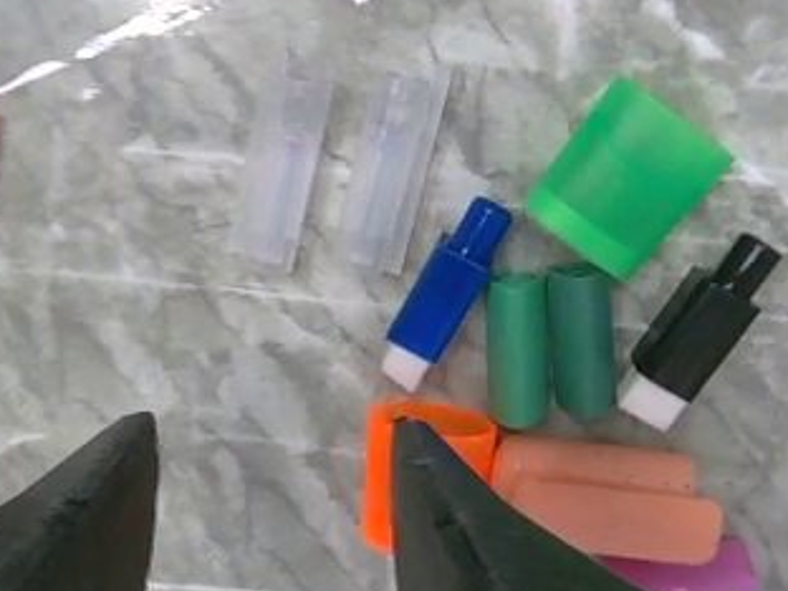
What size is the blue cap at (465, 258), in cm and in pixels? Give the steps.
Physical size ≈ 3.4 cm
Opposite edges: (410, 352), (498, 204)
Apparent size = √((498 − 410)² + (352 − 204)²) = 172 px
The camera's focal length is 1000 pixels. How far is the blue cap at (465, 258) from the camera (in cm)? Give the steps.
Distance from the camera = focal length × physical size ÷ apparent size = 1000 × 3.4 ÷ 172 = 19.8 cm
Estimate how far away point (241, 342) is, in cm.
22.1
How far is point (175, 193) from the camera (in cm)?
21.4
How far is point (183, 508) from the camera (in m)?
0.24
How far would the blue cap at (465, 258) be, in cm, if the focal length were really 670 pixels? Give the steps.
Distance from the camera = focal length × physical size ÷ apparent size = 670 × 3.4 ÷ 172 = 13.2 cm
